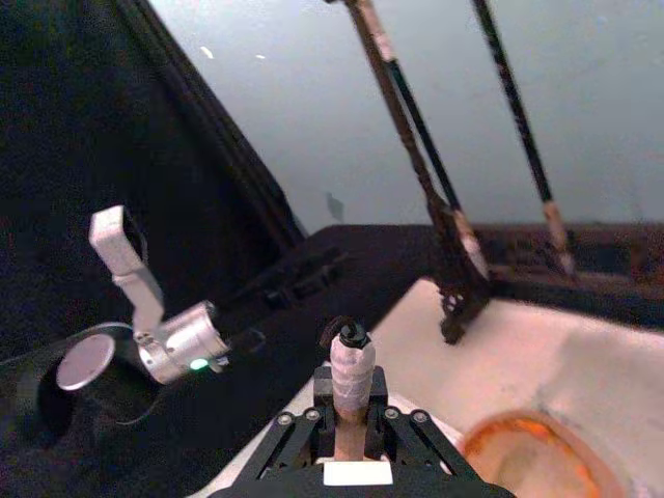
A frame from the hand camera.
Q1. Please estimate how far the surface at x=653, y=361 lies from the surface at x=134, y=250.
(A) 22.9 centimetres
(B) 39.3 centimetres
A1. (B) 39.3 centimetres

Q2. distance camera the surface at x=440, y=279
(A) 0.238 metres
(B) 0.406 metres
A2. (B) 0.406 metres

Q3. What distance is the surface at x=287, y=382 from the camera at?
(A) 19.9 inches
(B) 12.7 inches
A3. (A) 19.9 inches

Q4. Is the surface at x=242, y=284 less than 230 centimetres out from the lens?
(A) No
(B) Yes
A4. (B) Yes

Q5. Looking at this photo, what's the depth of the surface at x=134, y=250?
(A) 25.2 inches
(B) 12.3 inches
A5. (B) 12.3 inches

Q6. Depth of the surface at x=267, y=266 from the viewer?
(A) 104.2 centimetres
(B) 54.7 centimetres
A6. (A) 104.2 centimetres

